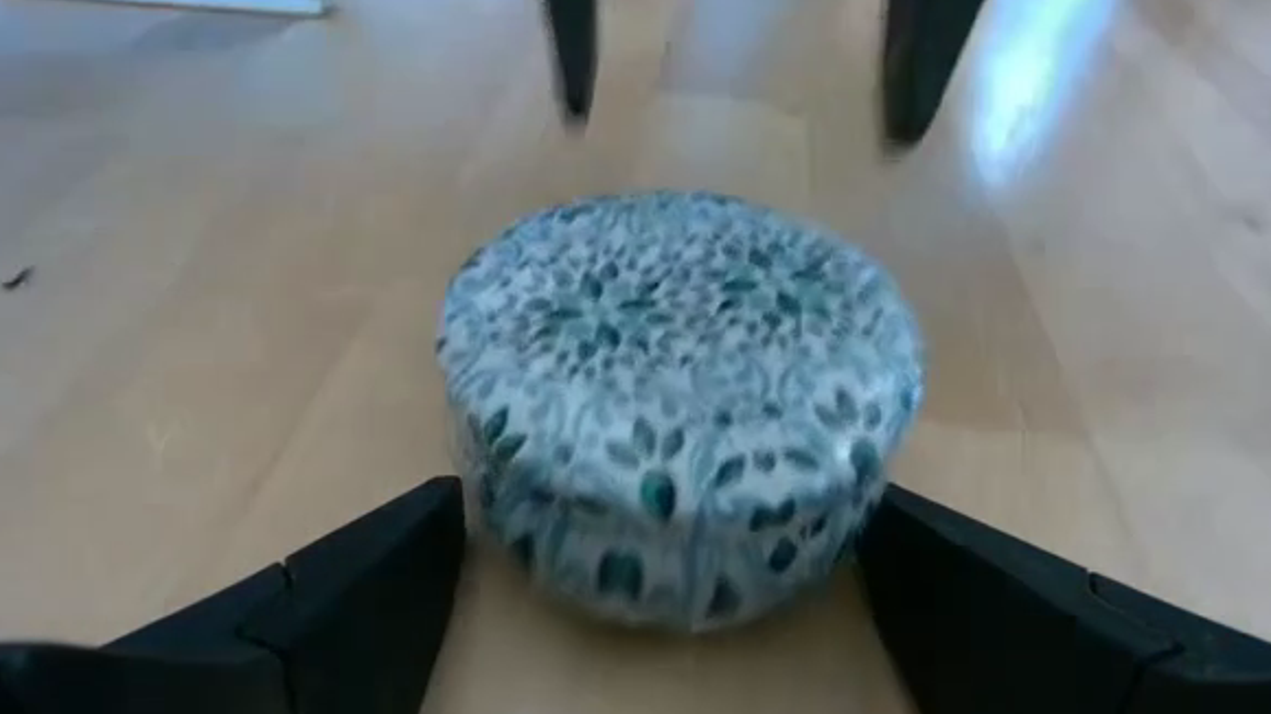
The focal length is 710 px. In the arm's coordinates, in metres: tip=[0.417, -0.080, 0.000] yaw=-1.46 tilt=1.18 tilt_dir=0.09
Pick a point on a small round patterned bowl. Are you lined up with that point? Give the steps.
Small round patterned bowl: at (678, 401)
Going straight down, the gripper lands at: (657, 509)
Offset right in the image ~ -0.002 m
Offset up in the image ~ -0.008 m (measured in the arm's xy plane; from this camera angle, the point appears above the landing spot)
Image right, in the arm's axes = (cos(yaw), sin(yaw)) = (cos(-1.46), sin(-1.46)) = (0.111, -0.994)
Image up, in the arm's axes = (-sin(yaw), cos(yaw)) = (0.994, 0.111)
Move = offset right * image right + offset up * image up = -0.002 * (0.111, -0.994) + (-0.008) * (0.994, 0.111) = (-0.008, 0.001) m
Goal = tip + move = (0.417, -0.080) + (-0.008, 0.001) = (0.409, -0.079) m
Length of the move = sqrt((-0.008)**2 + 0.001**2) = 0.008 m
Lined up (within 0.02 m)? 0.008 < 0.02, so yes
